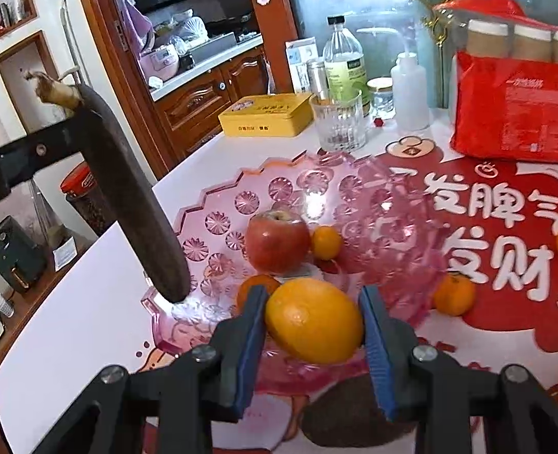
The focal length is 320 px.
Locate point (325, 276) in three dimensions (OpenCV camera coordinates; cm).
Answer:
(4.6, 5.0, 31.2)

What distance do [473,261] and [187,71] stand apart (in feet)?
4.858

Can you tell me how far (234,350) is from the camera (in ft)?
0.281

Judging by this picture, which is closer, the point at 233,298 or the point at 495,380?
the point at 495,380

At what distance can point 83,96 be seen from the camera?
12.3cm

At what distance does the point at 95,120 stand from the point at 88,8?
120.9 cm

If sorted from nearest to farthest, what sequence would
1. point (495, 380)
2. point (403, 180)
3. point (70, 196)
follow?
point (495, 380) < point (403, 180) < point (70, 196)

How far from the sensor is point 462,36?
294mm

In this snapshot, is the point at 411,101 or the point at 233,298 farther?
the point at 411,101

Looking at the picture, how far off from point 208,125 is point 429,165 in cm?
133.9

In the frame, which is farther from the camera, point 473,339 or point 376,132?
point 376,132

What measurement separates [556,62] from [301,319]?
436mm

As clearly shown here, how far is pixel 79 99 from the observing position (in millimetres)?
121

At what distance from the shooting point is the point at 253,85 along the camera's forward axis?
1713 mm

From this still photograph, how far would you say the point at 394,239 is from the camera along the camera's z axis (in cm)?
28.0

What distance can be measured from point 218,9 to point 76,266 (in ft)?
7.228

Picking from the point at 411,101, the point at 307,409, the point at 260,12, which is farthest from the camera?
the point at 260,12

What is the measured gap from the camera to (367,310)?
0.103 metres

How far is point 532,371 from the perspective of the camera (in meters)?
0.174

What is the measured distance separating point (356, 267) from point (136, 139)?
1256mm

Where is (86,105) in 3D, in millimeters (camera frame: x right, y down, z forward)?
(-97, -58, 126)

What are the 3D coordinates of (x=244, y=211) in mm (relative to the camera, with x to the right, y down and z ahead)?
(-41, -18, 368)

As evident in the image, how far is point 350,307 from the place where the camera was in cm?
10.6
